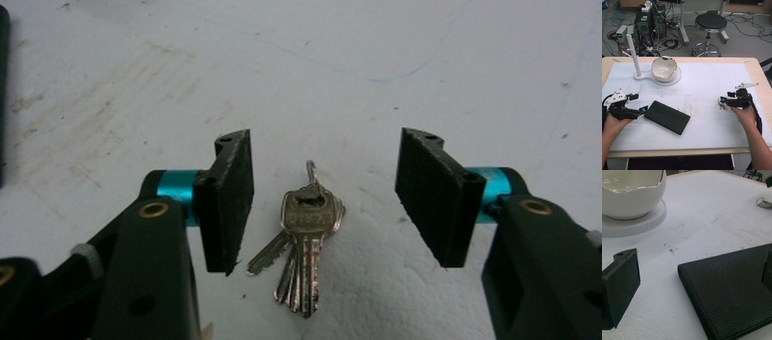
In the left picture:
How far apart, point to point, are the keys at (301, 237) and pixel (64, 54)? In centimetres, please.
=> 23.4 centimeters
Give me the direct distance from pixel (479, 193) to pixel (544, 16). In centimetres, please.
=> 19.1 centimeters
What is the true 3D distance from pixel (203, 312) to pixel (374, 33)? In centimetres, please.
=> 18.8 centimeters
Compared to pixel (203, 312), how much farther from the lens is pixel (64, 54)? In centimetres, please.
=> 10.3 centimeters
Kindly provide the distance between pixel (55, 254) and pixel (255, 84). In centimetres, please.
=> 13.7 centimeters
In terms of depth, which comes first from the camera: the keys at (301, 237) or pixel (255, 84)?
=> the keys at (301, 237)
